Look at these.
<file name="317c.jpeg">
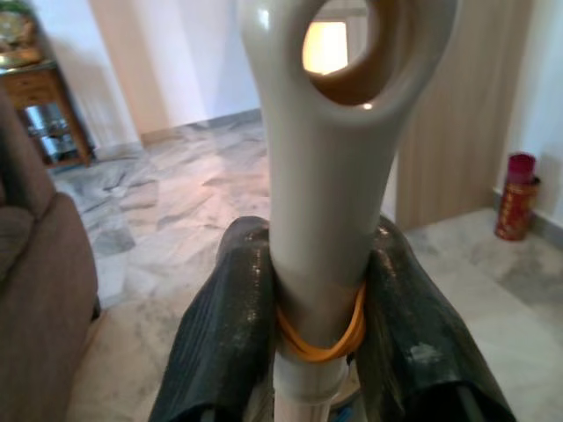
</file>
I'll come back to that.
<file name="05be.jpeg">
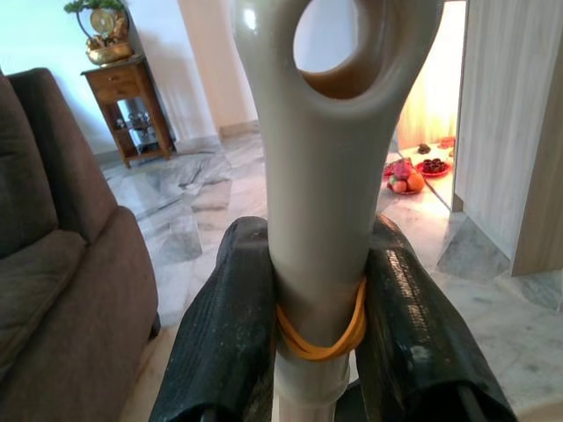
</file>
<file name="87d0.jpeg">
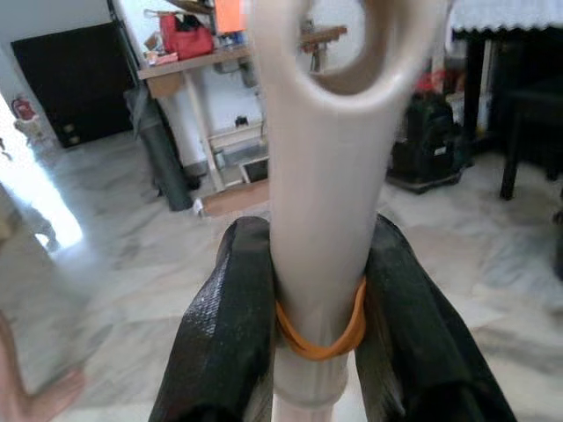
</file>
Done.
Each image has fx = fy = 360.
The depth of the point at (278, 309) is 7.3 centimeters.
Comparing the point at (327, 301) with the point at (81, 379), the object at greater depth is the point at (81, 379).
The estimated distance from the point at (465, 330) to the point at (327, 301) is 2.9 centimeters.
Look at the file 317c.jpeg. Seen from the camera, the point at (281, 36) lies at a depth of 6.9 centimeters.
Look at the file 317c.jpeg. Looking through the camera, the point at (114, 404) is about 94.9 centimeters away.
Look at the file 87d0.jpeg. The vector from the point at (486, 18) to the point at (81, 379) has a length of 180.4 centimeters.
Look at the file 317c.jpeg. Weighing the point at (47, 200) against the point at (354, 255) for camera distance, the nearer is the point at (354, 255).
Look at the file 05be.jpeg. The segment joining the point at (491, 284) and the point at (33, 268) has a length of 124.1 centimeters.
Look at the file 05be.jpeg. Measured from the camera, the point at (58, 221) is 83.3 centimeters away.
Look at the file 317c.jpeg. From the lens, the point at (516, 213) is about 123.2 centimeters away.
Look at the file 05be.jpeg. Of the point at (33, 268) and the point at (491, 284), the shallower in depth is the point at (33, 268).
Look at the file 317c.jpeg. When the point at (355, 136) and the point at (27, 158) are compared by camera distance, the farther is the point at (27, 158).
